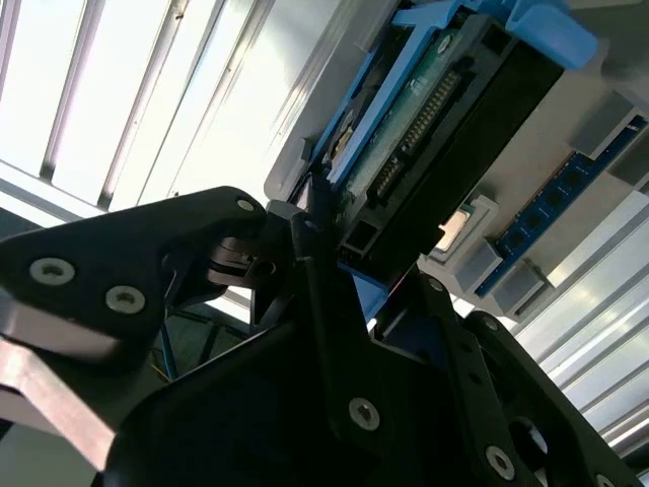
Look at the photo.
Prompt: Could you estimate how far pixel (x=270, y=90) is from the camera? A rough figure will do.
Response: About 24 centimetres from the camera.

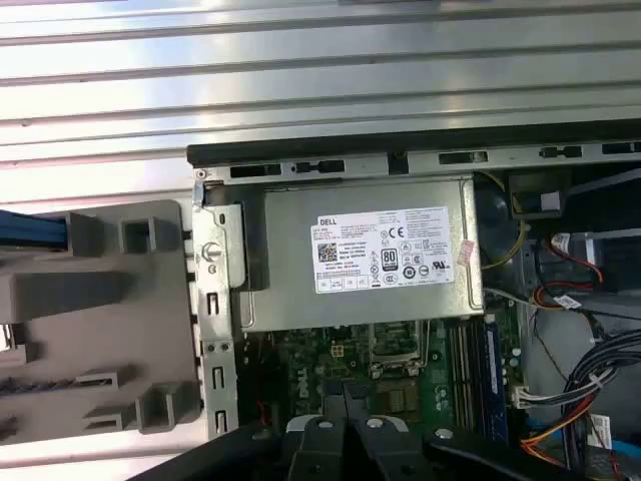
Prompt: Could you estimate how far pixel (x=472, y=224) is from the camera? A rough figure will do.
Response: About 22 centimetres from the camera.

